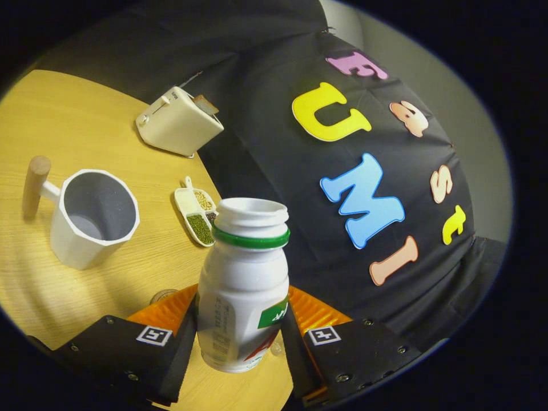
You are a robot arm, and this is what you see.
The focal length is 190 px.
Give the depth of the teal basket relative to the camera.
Not in this picture.
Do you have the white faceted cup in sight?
Yes.
